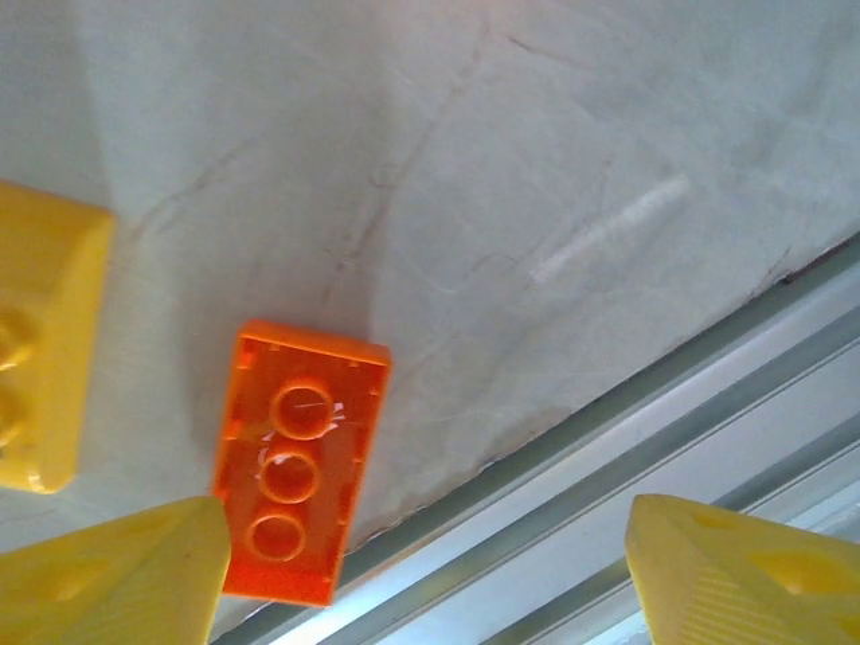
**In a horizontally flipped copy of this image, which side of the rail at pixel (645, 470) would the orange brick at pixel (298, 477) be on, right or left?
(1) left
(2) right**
(2) right

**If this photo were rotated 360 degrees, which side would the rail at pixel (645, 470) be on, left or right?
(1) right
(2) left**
(1) right

